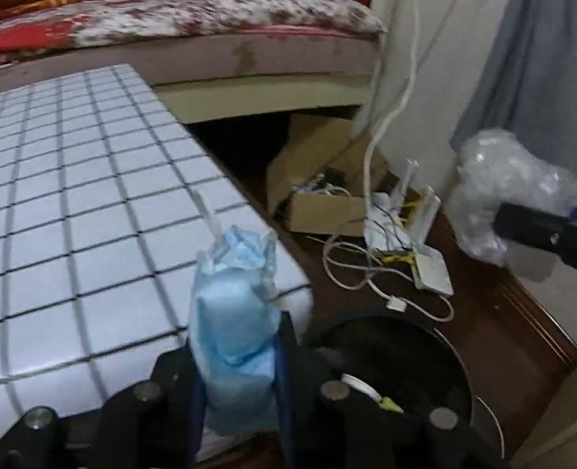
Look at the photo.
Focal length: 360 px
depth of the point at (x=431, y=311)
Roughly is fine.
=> Depth: 31 inches.
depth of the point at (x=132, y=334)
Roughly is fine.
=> Depth: 6 inches.
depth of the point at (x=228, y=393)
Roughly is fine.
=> Depth: 4 inches.
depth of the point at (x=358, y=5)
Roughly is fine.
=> Depth: 32 inches.
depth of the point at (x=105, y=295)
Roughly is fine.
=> Depth: 7 inches.
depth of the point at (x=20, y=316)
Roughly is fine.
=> Depth: 6 inches.
